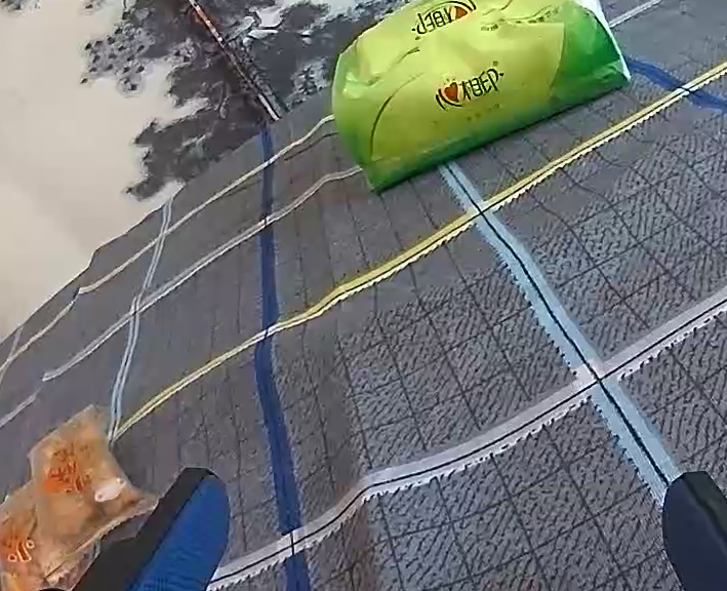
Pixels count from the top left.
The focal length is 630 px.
The distance between the lens and point column 466, row 440 is one hundred seventy-three millimetres.
In camera coordinates, point column 91, row 224 has a depth of six hundred ninety millimetres.
Seen from the camera, point column 576, row 264 lies at a depth of one hundred ninety-seven millimetres.
Point column 290, row 164 and point column 466, row 440 sit about two hundred eighty-five millimetres from each other.
In the real scene, point column 565, row 325 and point column 623, row 338 are separated by twenty-one millimetres, point to point.
The scene depth at point column 623, row 338 is one hundred sixty-five millimetres.
